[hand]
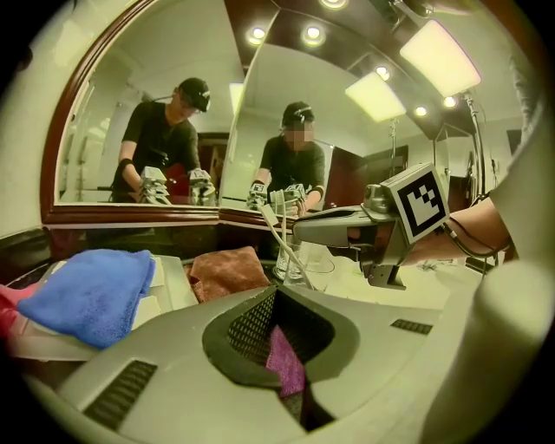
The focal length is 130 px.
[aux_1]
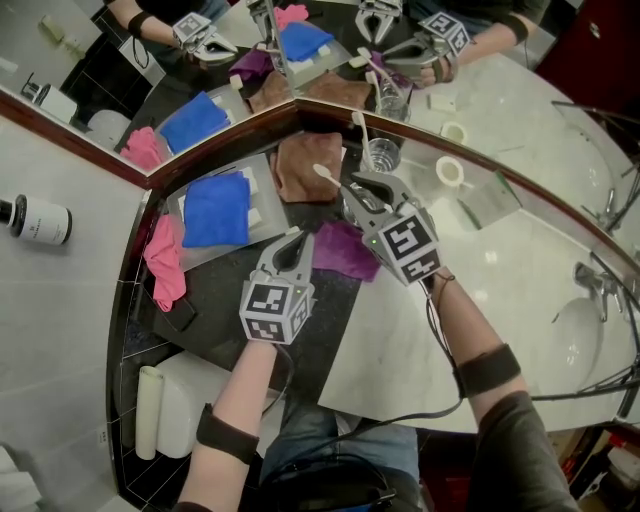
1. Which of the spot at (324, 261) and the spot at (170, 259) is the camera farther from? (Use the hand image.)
spot at (324, 261)
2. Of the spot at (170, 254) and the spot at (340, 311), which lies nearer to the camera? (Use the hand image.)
spot at (340, 311)
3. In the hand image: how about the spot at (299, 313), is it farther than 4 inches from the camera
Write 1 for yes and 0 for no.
0
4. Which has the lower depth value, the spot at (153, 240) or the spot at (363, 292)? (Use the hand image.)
spot at (153, 240)
